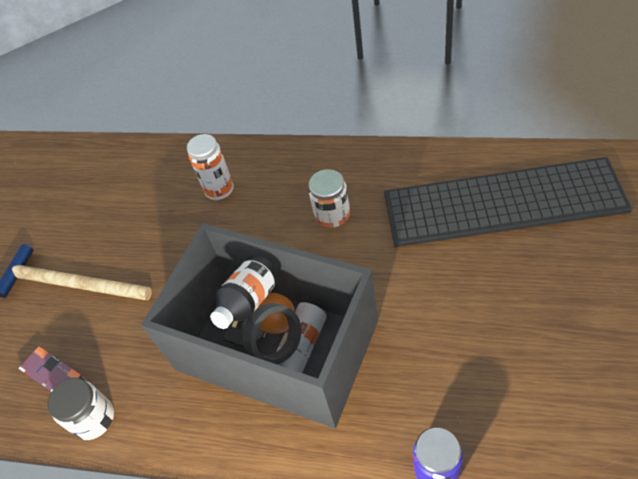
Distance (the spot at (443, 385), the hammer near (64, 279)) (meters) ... 0.73
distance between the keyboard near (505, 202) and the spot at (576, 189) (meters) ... 0.13
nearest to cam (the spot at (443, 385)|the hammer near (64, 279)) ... spot at (443, 385)
